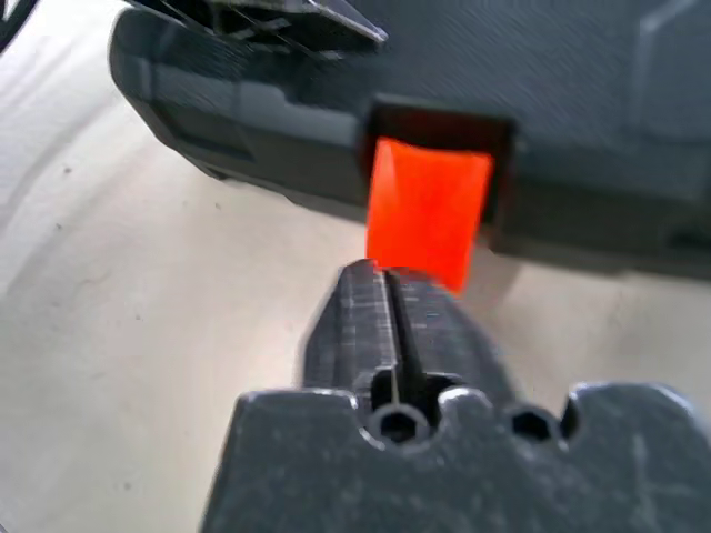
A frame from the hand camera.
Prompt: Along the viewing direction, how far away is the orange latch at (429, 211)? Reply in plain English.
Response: In camera coordinates, the orange latch at (429, 211) has a depth of 101 mm.

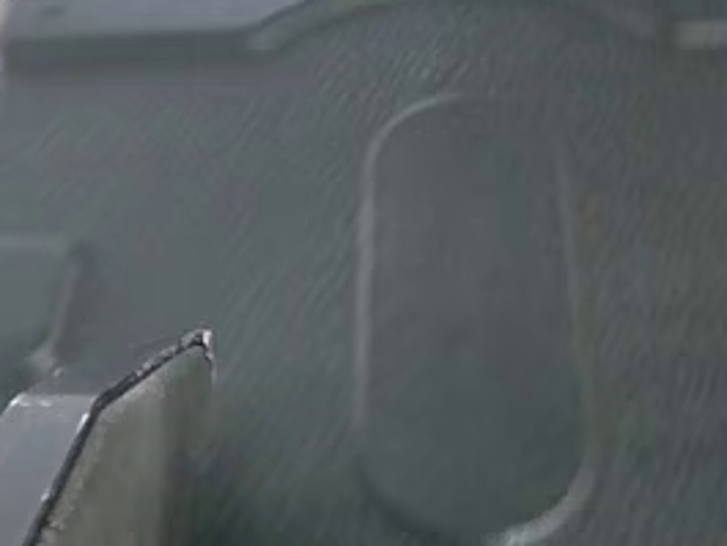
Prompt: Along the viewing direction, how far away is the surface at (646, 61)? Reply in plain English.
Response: In camera coordinates, the surface at (646, 61) has a depth of 128 mm.

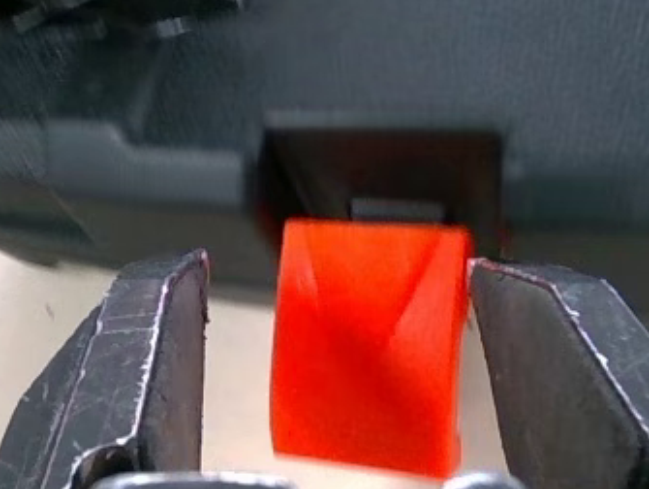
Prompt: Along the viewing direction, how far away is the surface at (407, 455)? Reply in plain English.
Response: In camera coordinates, the surface at (407, 455) has a depth of 112 mm.

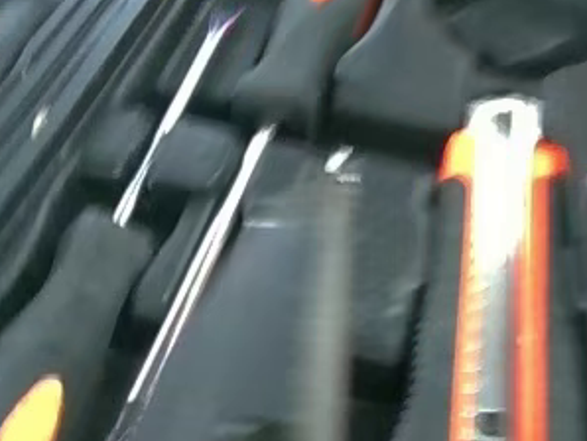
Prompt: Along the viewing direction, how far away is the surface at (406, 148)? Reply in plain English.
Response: In camera coordinates, the surface at (406, 148) has a depth of 197 mm.

